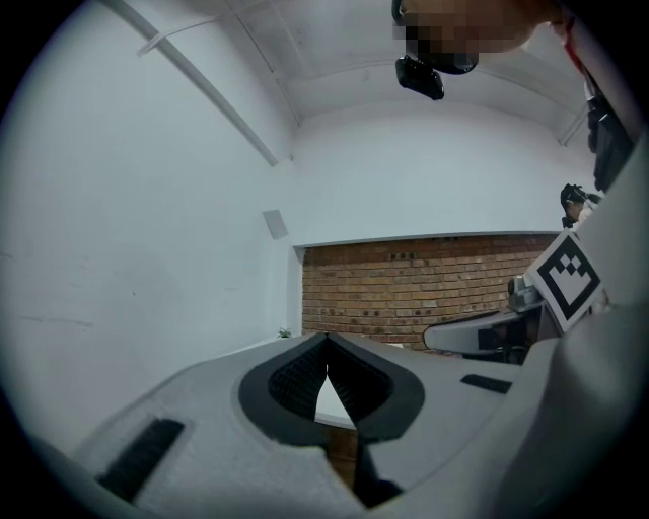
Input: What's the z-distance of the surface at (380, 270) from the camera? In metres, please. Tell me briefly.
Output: Seen from the camera, the surface at (380, 270) lies at a depth of 1.069 metres.
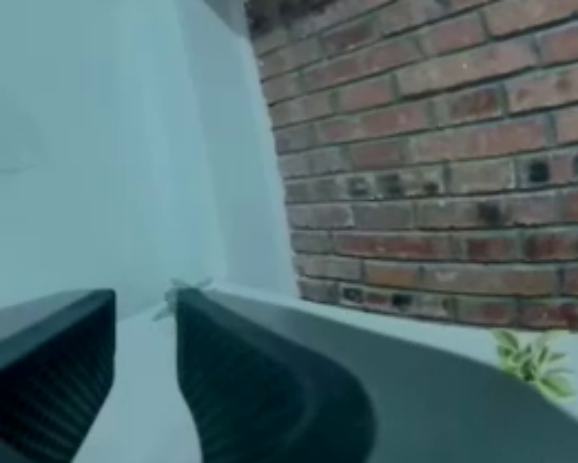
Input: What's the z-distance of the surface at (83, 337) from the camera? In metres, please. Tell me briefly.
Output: Seen from the camera, the surface at (83, 337) lies at a depth of 0.082 metres.
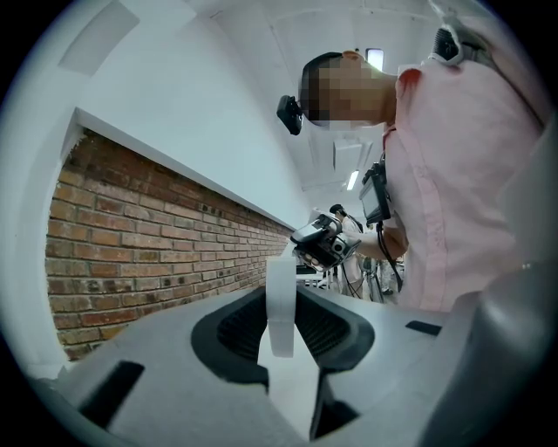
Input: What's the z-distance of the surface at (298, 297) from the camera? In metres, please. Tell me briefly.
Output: Seen from the camera, the surface at (298, 297) lies at a depth of 0.097 metres.
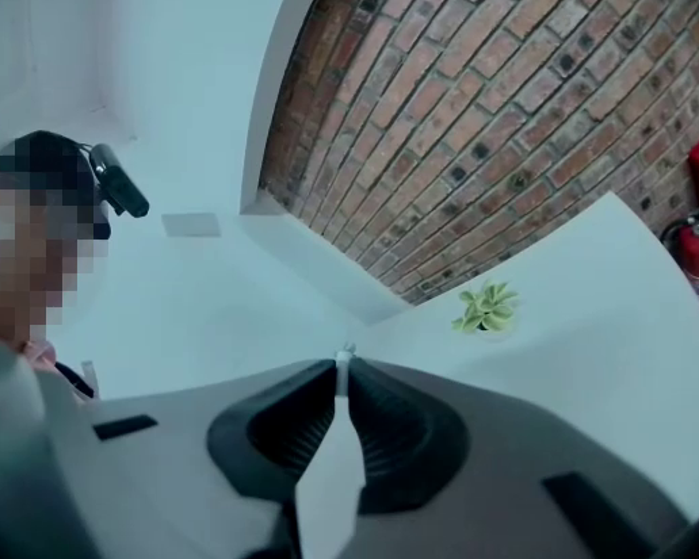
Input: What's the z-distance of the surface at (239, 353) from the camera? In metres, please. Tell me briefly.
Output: Seen from the camera, the surface at (239, 353) lies at a depth of 0.647 metres.
